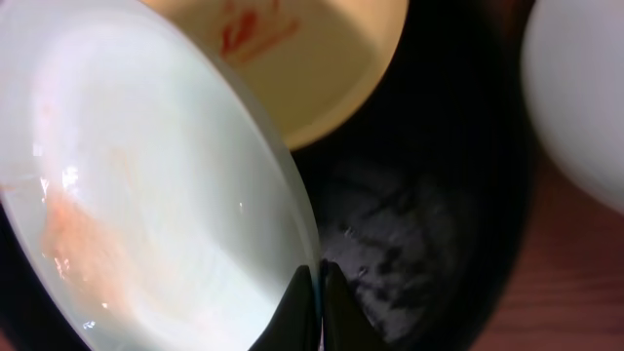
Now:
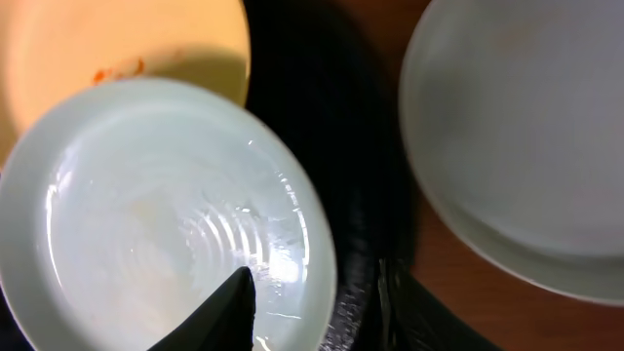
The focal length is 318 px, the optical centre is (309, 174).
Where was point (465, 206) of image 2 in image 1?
[570, 147]
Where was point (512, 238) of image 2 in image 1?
[610, 175]
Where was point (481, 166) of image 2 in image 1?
[585, 112]
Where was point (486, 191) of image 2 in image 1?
[588, 135]
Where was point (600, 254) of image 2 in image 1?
out of view
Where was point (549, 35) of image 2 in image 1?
out of view
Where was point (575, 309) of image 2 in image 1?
out of view
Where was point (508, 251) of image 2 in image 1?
[607, 186]
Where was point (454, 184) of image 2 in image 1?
[561, 128]
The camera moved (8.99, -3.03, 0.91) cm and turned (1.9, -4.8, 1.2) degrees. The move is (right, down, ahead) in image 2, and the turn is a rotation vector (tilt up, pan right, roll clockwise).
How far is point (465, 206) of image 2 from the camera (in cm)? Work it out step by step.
Same point in image 1: (570, 147)
Lens distortion: small
Corrected for the turn = (570, 147) rotated by (-1.9, 4.8, -1.2) degrees = (617, 150)
Disparity in x = 617 - 465 = 152 px
Pixels from centre = 617 - 309 = 308 px
Depth = (focal length * move right - pixels from centre * move ahead) / disparity = (318 * 8.99 - 308 * 0.91) / 152 = (2858.82 - 280.28) / 152 = 2578.54 / 152 = 17.0 cm
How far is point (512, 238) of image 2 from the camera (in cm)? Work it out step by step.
Same point in image 1: (610, 175)
Lens distortion: small
Corrected for the turn = (610, 175) rotated by (-1.9, 4.8, -1.2) degrees = (665, 179)
Disparity in x = 665 - 512 = 153 px
Pixels from centre = 665 - 309 = 356 px
Depth = (focal length * move right - pixels from centre * move ahead) / disparity = (318 * 8.99 - 356 * 0.91) / 153 = (2858.82 - 323.96) / 153 = 2534.86 / 153 = 16.6 cm
